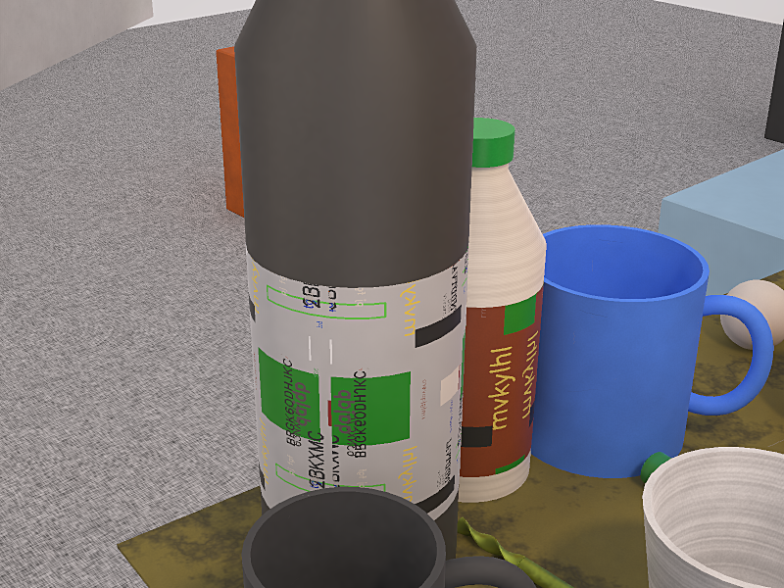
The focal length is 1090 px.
- is the camera less than 80 cm away from the mug at x=627, y=349
Answer in JSON.
- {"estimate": true}
- Measure the straight-line distance from the point at x=451, y=371 to the mug at x=627, y=349. Answer in cm. Answer in JSON.
- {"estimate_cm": 12.2}
- Going by depth from the camera, is the point at x=742, y=524 the nearer one relative to the point at x=730, y=308? Answer in JSON.
- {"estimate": true}
- how far apart the point at x=742, y=524 and the point at x=730, y=308
Answer in cm. Answer in JSON.
- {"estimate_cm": 12.8}
- How far from the camera would you say the point at x=76, y=466 is? Answer in cm. Answer in JSON.
- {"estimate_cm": 200.1}
- How far is the point at x=588, y=3 from where the picture was taken? Answer in cm. Answer in JSON.
- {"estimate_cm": 567.7}
- The point at x=451, y=371 — depth? Answer in cm. Answer in JSON.
- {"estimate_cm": 43.2}
- At what distance from the camera does the point at x=7, y=106 appear? Answer in cm. Answer in JSON.
- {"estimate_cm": 399.8}
